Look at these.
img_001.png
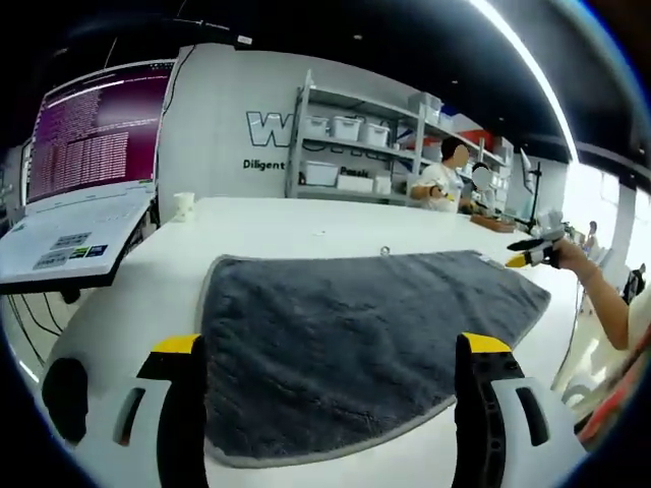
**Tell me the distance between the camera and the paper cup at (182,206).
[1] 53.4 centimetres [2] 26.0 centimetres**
[1]

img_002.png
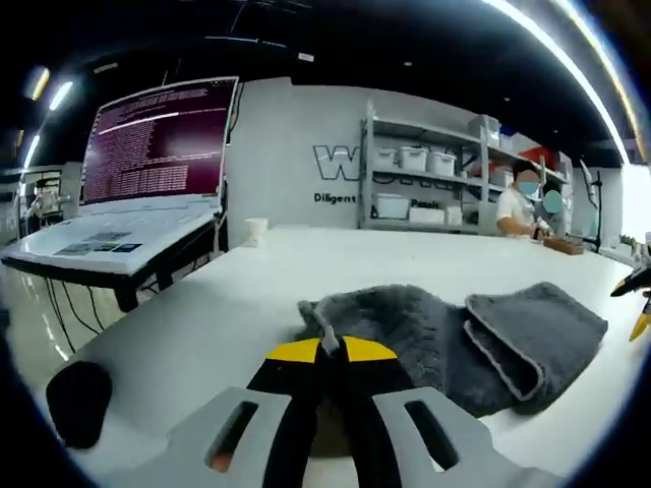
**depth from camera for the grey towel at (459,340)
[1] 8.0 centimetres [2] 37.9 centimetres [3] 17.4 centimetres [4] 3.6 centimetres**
[3]

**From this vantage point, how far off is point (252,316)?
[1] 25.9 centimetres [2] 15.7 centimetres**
[1]

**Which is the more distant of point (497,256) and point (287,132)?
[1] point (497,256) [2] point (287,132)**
[2]

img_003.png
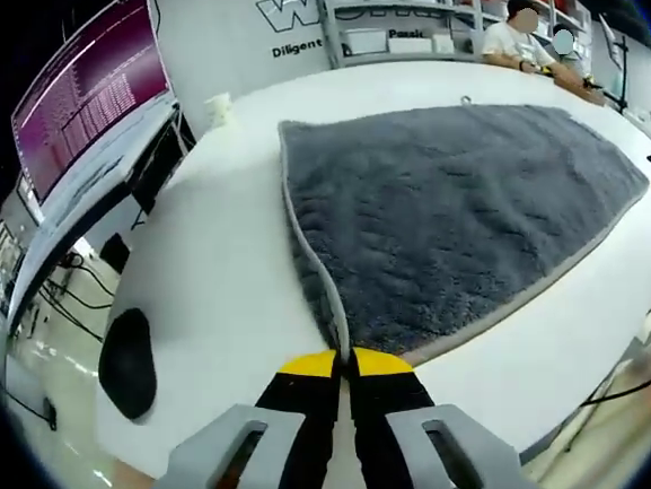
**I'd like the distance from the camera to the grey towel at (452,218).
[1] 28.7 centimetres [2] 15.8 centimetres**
[2]

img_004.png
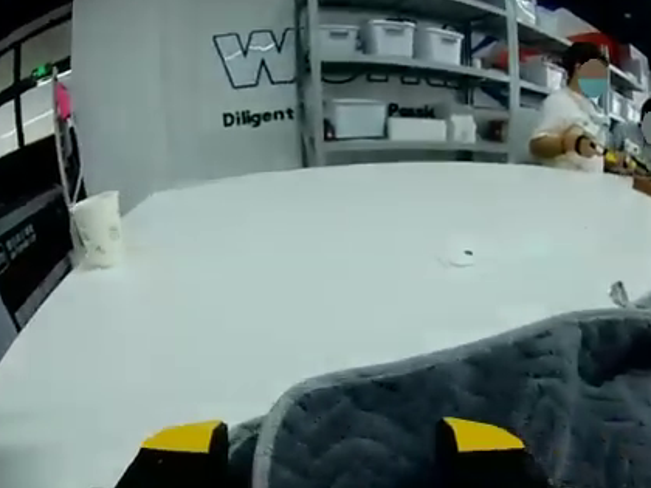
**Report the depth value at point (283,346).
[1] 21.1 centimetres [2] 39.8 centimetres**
[1]

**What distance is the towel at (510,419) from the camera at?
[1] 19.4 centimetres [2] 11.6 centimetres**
[2]

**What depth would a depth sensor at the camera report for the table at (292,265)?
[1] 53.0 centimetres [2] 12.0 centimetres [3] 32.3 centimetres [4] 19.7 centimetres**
[3]

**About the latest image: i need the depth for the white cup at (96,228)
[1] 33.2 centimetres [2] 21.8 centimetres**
[1]

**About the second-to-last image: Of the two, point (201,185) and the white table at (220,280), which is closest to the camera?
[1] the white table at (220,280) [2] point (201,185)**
[1]

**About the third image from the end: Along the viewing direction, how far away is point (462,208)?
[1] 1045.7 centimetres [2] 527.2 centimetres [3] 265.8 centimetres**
[3]

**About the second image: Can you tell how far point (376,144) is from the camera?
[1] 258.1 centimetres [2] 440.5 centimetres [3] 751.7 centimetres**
[1]

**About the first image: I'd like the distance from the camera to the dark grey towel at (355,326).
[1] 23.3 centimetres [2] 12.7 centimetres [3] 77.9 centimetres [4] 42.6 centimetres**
[1]

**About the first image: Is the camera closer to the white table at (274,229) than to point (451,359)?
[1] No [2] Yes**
[1]

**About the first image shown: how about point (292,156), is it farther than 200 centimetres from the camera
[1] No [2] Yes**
[2]

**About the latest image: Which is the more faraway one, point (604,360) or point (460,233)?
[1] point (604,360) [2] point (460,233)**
[2]

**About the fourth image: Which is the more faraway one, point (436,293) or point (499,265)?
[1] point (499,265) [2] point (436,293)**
[1]

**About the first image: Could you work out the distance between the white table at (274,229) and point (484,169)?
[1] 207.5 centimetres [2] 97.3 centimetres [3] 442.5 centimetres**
[1]

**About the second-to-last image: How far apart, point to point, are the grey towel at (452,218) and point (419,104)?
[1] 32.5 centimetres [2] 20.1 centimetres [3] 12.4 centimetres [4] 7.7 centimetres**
[1]

